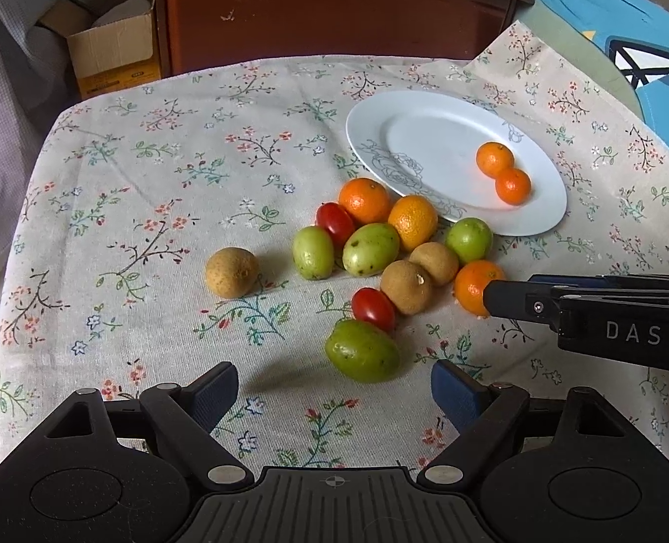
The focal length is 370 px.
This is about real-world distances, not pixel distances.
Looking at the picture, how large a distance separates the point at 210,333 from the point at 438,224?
162mm

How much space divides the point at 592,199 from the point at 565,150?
92 millimetres

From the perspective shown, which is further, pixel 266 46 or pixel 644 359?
pixel 266 46

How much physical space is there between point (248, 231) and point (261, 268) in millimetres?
31

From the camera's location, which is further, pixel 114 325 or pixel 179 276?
pixel 179 276

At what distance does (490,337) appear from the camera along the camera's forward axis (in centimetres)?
20.0

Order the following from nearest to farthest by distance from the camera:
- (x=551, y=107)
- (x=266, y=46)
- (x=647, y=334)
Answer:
(x=647, y=334) → (x=266, y=46) → (x=551, y=107)

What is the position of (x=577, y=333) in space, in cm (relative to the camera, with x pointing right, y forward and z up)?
(8.5, 10.8, -2.1)

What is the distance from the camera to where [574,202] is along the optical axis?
11.70 inches

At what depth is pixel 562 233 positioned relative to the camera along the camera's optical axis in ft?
0.88

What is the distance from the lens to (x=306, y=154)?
27.9 centimetres

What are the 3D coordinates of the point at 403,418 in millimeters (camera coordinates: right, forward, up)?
(33, 166, -70)

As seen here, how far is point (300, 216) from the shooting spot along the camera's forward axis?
0.24 meters

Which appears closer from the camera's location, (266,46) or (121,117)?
(121,117)

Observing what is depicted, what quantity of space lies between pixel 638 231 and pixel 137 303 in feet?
1.49

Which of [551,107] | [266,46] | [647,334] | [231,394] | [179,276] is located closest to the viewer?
[647,334]

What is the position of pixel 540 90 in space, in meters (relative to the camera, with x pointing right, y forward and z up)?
(0.269, 0.390, 0.240)

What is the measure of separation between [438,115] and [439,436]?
0.30m

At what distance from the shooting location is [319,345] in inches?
7.34

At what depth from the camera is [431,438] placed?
6.33 inches

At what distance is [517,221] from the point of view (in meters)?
0.25

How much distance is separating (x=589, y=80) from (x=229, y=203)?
0.42 metres

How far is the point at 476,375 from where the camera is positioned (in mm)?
184
